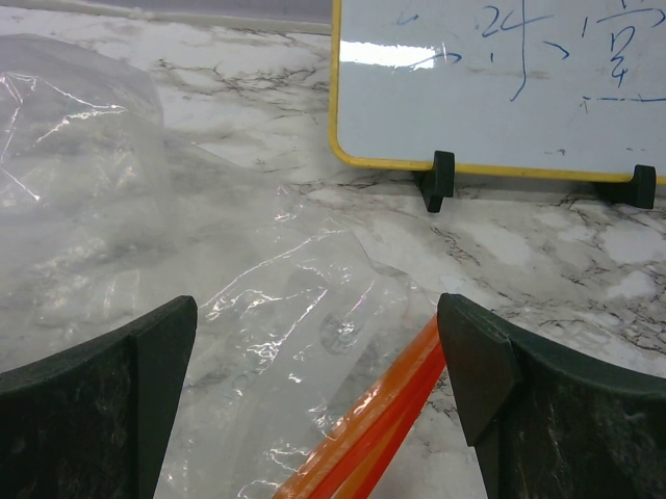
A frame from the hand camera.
Query: I need to know: is the point at <444, 180> nearer the camera than the point at <195, 468> is? (Y/N)
Result: N
Query: Could you work out the distance between the point at <85, 198> and the point at <444, 180>?
Result: 24.1 cm
Query: Say whether the point at <122, 236> is located less than 50 cm from the camera that shot this. (Y/N)
Result: Y
